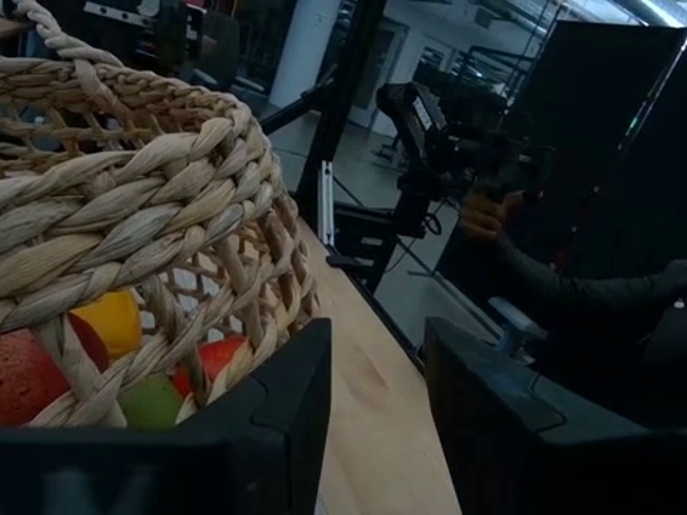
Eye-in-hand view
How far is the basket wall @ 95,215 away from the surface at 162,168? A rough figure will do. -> 2cm or so.
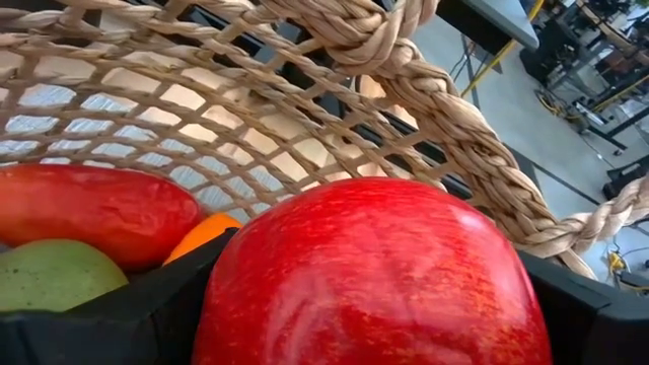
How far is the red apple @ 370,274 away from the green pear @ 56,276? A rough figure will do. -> 15cm or so.
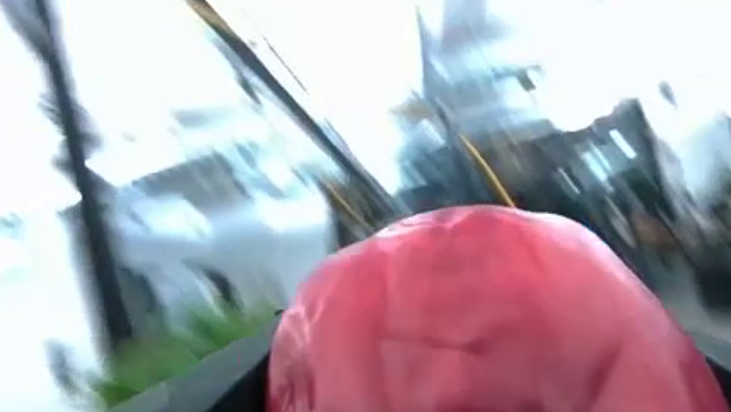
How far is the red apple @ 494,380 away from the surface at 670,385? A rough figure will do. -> 2cm or so.
